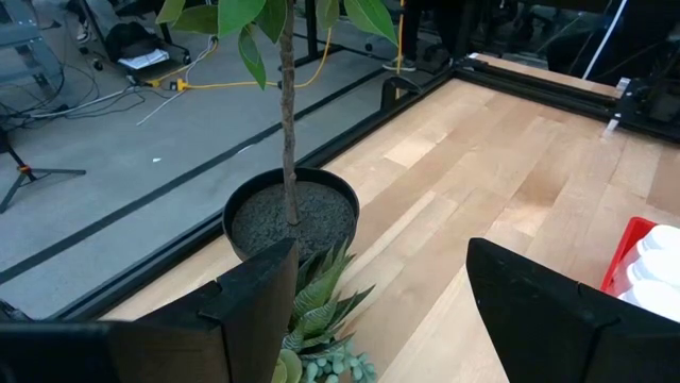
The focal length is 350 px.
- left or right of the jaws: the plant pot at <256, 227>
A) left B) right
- A
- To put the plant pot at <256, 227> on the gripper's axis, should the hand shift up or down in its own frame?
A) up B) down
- B
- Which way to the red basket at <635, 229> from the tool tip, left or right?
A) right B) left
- A
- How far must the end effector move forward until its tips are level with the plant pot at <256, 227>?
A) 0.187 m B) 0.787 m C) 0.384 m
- A
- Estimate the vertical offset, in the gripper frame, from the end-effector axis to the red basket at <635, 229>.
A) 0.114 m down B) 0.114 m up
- A
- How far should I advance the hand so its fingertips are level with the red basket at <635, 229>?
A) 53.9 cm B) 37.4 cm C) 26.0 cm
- C
